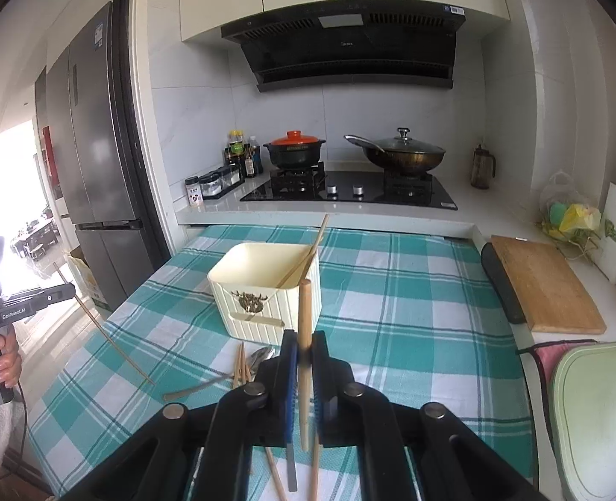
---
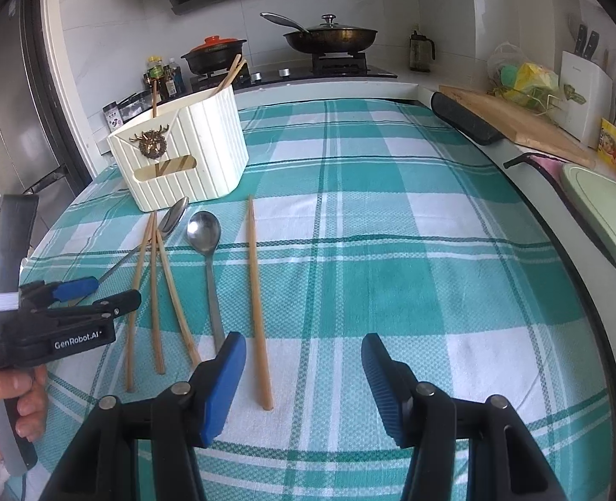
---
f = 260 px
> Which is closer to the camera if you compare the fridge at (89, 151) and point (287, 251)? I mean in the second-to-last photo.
Point (287, 251).
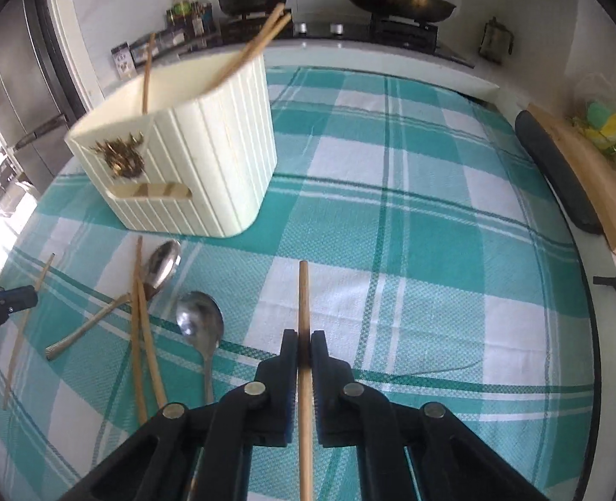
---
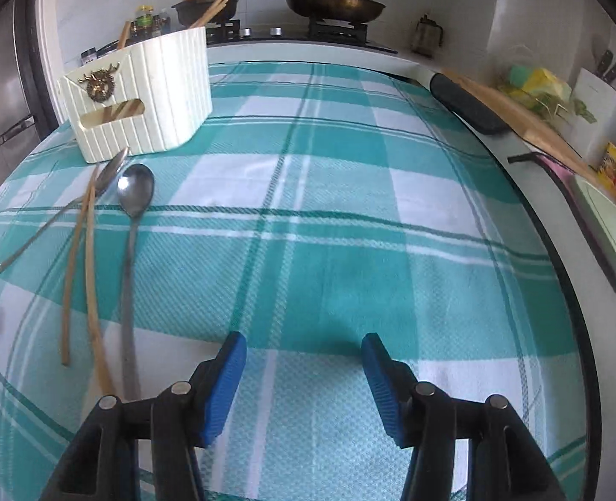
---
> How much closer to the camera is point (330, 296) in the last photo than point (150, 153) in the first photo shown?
612 millimeters.
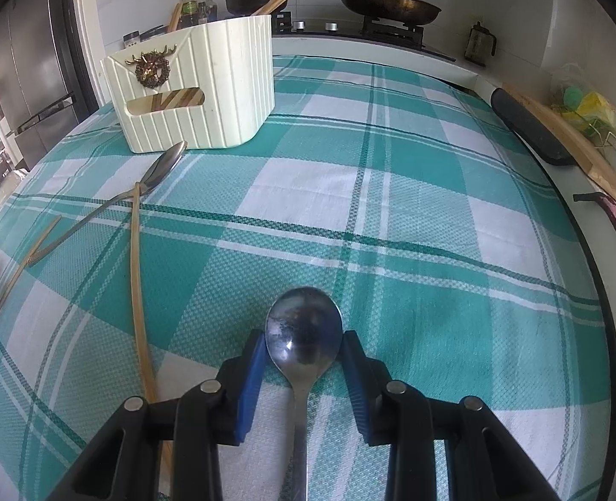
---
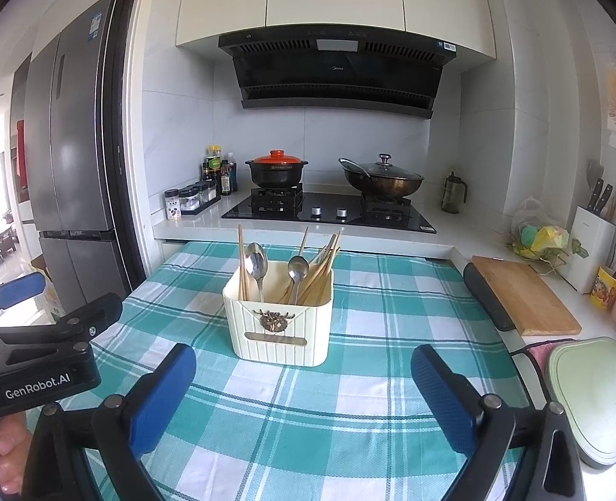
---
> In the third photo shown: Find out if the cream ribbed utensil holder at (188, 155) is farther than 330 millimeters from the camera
No.
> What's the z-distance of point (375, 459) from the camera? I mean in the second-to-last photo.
87 millimeters.
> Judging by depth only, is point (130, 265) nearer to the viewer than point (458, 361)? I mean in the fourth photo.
No.
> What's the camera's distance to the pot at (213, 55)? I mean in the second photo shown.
682 millimeters.
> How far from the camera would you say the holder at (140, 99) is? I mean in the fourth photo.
181 millimeters.
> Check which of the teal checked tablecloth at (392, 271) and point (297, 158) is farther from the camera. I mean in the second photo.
Point (297, 158).
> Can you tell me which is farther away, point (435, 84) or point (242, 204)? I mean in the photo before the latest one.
Point (435, 84).
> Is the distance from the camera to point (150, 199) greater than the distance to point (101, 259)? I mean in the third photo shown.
No.
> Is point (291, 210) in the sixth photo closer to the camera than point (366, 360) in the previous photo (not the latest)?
No.
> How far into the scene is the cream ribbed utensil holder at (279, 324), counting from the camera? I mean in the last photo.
360 millimeters.
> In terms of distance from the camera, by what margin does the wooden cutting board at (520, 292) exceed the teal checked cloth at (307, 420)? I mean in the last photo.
147 millimeters.
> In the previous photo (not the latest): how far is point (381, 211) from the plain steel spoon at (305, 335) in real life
110 millimeters.
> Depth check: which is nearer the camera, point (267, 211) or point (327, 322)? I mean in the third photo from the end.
Point (327, 322).
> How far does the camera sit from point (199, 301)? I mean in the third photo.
161 millimeters.
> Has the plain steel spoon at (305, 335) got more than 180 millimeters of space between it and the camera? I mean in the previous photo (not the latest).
No.
